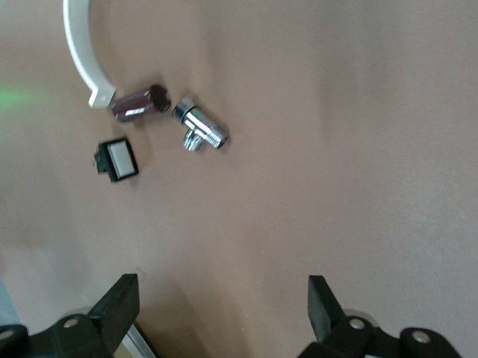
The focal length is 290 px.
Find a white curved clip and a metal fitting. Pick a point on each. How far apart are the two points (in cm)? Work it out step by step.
White curved clip: at (98, 96), depth ≈ 32.6 cm
Metal fitting: at (203, 130), depth ≈ 27.7 cm
Offset in the image plane ≈ 13.4 cm
Depth offset = 32.6 - 27.7 = 4.9 cm
Straight-line distance = sqrt(offset in the image plane^2 + depth offset^2) = sqrt(13.4^2 + 4.9^2) = 14.3 cm
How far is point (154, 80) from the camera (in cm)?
30.8
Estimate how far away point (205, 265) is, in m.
0.364
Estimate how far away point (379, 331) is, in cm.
10.4
